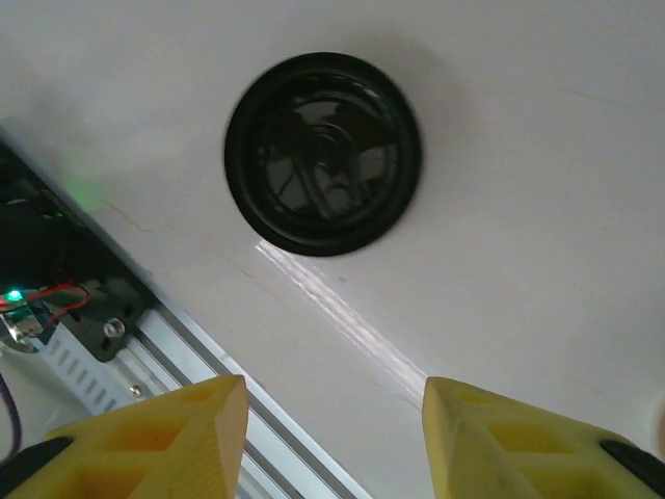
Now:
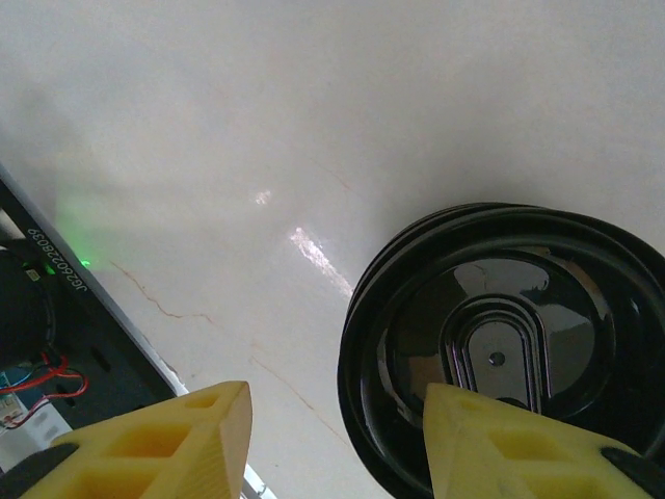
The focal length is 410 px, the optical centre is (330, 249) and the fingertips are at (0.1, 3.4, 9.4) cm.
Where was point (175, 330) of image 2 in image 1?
[149, 241]
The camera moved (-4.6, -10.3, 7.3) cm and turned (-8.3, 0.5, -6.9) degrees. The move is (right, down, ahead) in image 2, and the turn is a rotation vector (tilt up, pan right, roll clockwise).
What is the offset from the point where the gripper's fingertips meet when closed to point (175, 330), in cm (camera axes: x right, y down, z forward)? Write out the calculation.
Match in image 1: (149, 241)
Lens distortion: small
Without the rotation = (149, 241) rotated by (8.3, -0.5, 6.9) degrees = (147, 158)
Disparity in y = 158 - 330 = -172 px
Pixels from centre = 158 - 249 = -91 px
Depth = (focal length * move down - pixels from centre * move ahead) / disparity = (410 * (-10.3) - (-91) * 7.3) / (-172) = (-4223 - (-664.3)) / (-172) = -3558.7 / (-172) = 20.7 cm
Right of the camera = (x - centre x) * depth / focal length = (175 - 330) * 20.7 / 410 = -7.8 cm
Down from the camera = (y - centre y) * depth / focal length = (330 - 249) * 20.7 / 410 = 4.1 cm
Offset = (right, down, depth) - fingertips = (-7.8, 4.1, 20.7) - (0.1, 3.4, 9.4) = (-7.9, 0.7, 11.3) cm
Between the fingers? no
